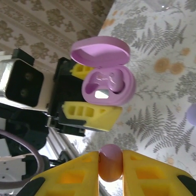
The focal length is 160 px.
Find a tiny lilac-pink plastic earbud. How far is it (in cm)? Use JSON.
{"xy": [111, 161], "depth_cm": 8.4}
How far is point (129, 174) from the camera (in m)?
0.065
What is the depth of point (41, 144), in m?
0.295
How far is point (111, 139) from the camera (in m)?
0.413
